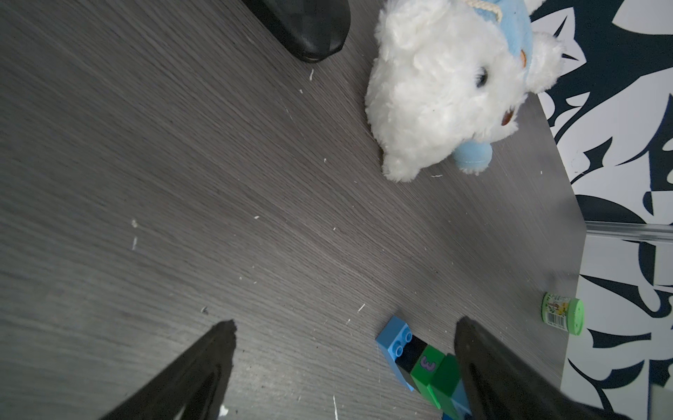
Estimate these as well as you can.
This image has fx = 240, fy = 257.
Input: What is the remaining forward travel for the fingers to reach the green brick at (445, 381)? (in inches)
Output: 1.8 inches
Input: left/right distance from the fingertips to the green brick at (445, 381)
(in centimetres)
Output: right by 8.4 centimetres
